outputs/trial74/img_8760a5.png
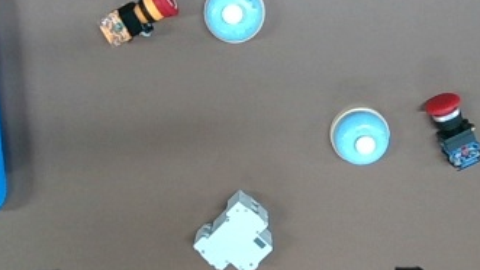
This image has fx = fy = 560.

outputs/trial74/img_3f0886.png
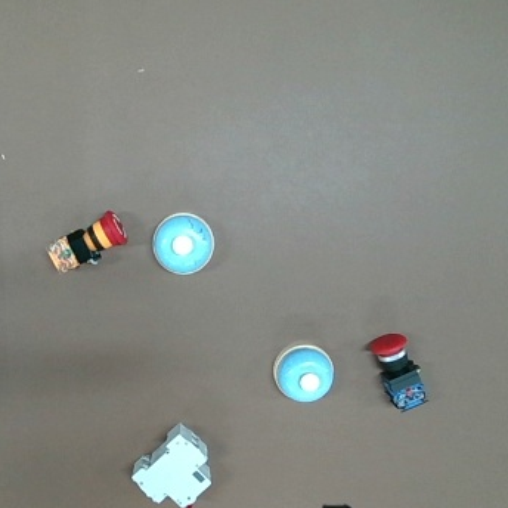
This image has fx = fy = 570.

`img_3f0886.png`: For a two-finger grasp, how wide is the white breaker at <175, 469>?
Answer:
Approximately 84 mm.
